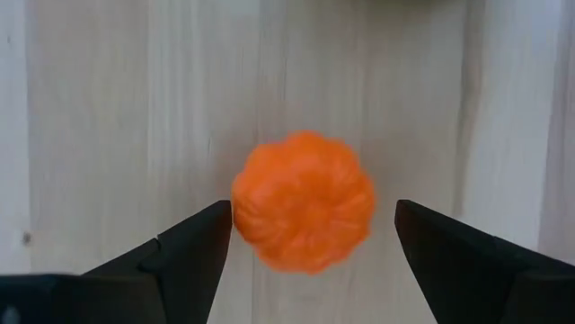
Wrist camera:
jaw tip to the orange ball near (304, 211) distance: 0.015 m
